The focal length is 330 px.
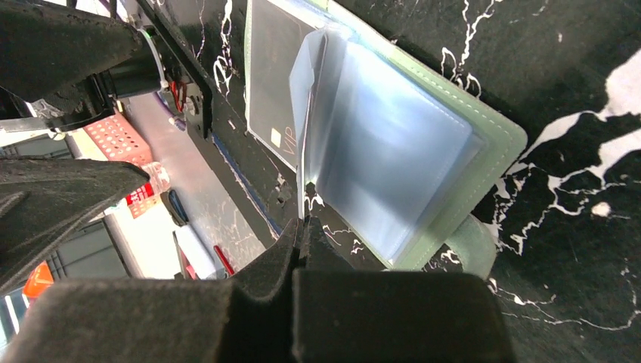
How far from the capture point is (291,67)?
0.169 meters

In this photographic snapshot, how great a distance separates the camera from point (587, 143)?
0.092 metres

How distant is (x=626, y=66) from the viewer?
0.080 metres

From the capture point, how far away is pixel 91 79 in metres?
0.298

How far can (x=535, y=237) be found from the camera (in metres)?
0.115

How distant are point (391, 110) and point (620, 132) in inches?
2.82

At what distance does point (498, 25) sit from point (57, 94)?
331 mm

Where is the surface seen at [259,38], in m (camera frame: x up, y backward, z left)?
(0.081, -0.181, 0.034)

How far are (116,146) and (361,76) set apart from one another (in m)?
0.663

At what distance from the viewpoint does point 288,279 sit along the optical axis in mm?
76

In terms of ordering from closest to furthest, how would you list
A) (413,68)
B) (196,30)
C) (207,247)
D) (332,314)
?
1. (332,314)
2. (413,68)
3. (196,30)
4. (207,247)

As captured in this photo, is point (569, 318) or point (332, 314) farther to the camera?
point (569, 318)

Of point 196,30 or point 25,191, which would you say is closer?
point 25,191

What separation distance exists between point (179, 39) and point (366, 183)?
0.848ft

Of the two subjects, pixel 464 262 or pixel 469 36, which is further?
pixel 464 262

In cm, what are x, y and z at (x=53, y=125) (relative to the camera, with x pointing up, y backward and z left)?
(5.2, -28.5, 23.5)

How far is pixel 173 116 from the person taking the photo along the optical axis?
43.5 cm

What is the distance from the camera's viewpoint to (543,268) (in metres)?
0.117

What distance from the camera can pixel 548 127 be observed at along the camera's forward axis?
9.8 cm

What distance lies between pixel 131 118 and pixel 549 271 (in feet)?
2.625

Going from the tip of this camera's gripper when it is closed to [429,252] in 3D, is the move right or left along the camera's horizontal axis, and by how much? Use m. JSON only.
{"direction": "right", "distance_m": 0.057}

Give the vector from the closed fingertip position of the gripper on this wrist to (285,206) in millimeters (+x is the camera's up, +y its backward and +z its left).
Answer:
(0, -121, 22)

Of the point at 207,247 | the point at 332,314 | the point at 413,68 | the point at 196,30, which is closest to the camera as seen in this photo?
the point at 332,314

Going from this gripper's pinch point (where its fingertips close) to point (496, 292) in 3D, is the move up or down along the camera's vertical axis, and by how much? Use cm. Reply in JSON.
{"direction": "down", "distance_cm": 2.7}

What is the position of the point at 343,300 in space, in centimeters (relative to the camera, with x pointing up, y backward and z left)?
(-1.1, -3.2, -0.2)

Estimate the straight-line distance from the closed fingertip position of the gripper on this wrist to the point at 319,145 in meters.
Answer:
0.050

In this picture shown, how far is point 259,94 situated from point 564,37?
0.157 m
